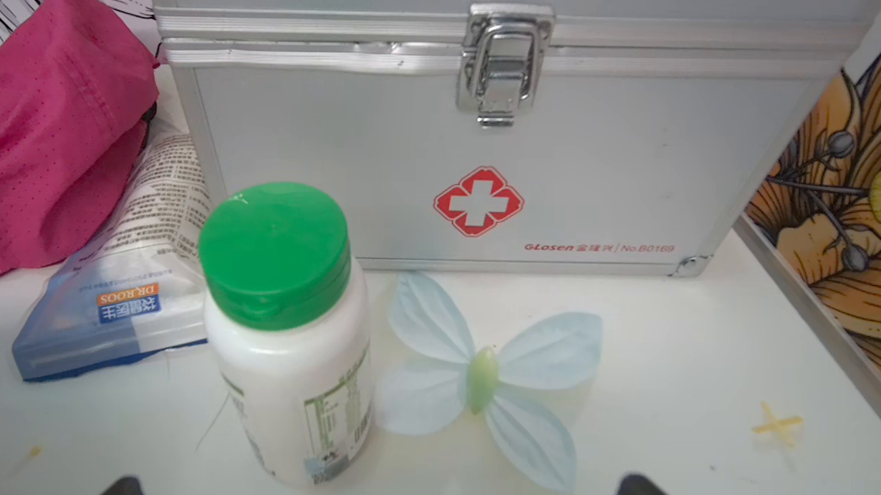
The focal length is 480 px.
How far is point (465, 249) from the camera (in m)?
0.25
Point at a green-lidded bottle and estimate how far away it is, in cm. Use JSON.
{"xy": [294, 358], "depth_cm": 12.8}
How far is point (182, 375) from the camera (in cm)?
21.3
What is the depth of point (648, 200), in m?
0.23
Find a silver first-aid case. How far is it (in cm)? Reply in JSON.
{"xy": [523, 125], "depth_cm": 20.2}
